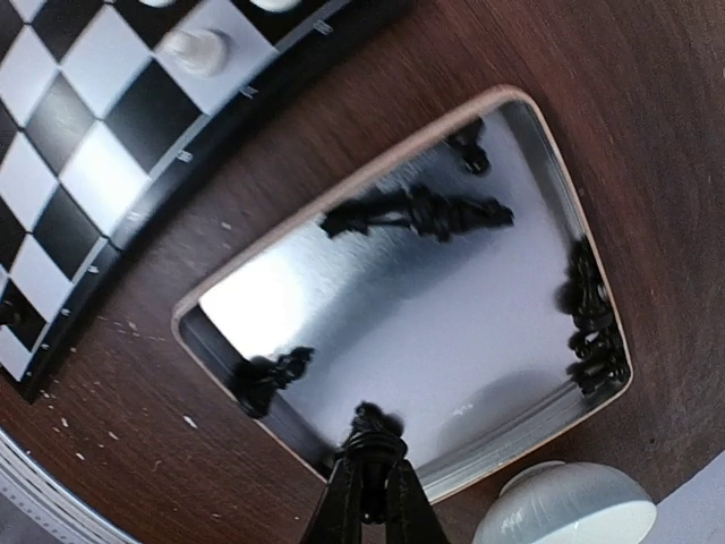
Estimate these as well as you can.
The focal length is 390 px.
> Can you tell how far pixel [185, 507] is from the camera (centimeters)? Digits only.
21
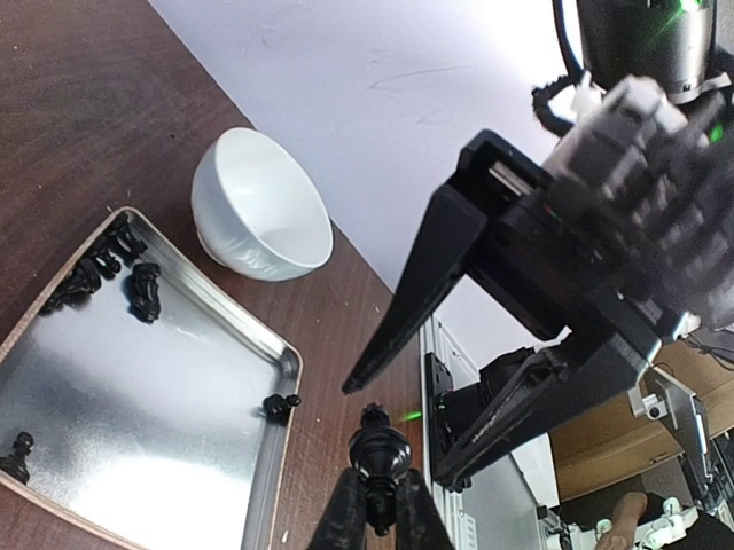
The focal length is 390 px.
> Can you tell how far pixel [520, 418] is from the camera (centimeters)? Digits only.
11
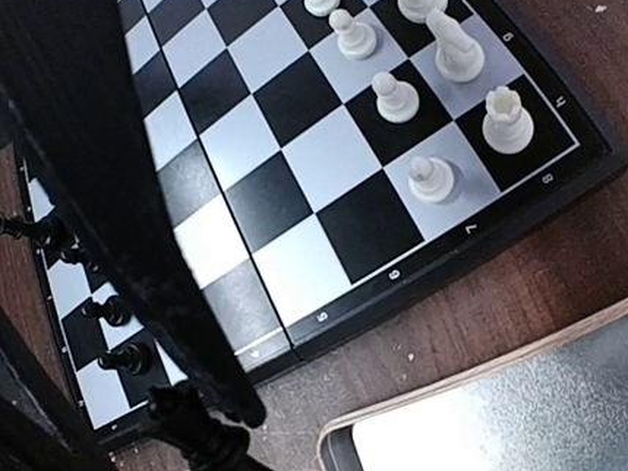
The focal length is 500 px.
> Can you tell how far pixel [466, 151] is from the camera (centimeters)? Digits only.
17
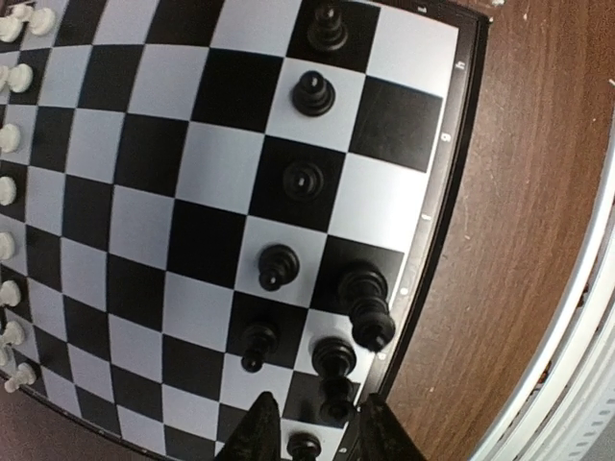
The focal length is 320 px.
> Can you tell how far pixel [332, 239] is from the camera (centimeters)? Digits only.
12
